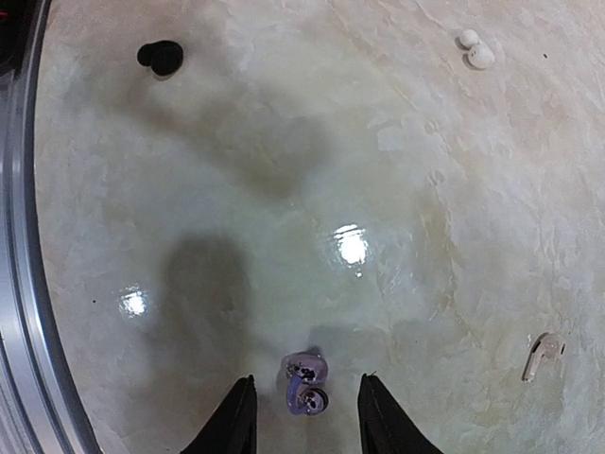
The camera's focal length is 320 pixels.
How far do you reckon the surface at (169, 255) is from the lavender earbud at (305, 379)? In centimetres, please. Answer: Around 8.4 centimetres.
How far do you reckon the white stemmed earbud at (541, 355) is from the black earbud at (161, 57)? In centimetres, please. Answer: Around 27.7 centimetres.
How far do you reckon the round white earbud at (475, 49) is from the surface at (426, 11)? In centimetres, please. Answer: Around 4.2 centimetres.
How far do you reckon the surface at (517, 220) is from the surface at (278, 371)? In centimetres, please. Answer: Around 15.1 centimetres.
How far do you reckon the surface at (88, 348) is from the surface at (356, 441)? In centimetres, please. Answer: Around 14.6 centimetres.
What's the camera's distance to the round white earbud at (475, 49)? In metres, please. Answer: Close to 0.161 metres.
